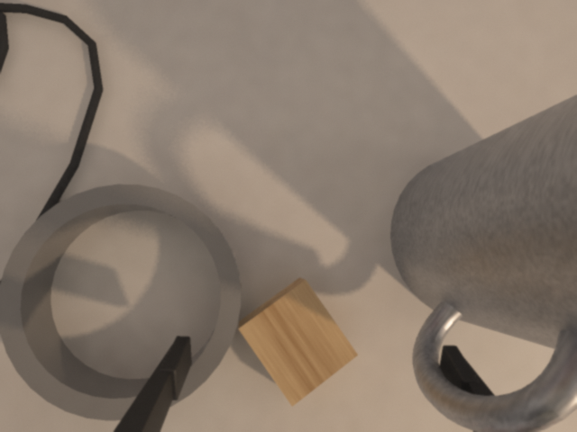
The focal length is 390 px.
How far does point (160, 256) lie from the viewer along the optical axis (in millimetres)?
181

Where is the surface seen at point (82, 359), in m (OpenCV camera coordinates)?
(-0.091, 0.064, 0.173)

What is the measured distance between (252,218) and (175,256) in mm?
40

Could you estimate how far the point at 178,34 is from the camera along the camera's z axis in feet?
0.63

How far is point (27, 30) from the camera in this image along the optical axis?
184 mm

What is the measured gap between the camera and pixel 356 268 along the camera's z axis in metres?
0.19

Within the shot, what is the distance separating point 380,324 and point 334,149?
8.9 cm

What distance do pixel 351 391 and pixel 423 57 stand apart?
0.17 m

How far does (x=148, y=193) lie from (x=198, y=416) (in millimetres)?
103

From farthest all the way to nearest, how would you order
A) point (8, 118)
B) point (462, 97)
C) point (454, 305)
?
point (462, 97), point (8, 118), point (454, 305)

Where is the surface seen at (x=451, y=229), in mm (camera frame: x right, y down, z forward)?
(57, 5, 138)

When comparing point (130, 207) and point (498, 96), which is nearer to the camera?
point (130, 207)

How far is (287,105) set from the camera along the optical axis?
195 millimetres

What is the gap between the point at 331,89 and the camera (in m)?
0.20

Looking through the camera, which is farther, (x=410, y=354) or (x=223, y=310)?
(x=410, y=354)

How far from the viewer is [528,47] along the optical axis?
21.4 cm

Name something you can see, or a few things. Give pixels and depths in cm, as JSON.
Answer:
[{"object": "block", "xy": [297, 340], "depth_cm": 16.6}, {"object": "mug", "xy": [498, 263], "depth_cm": 11.5}]

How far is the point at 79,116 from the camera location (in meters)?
0.18
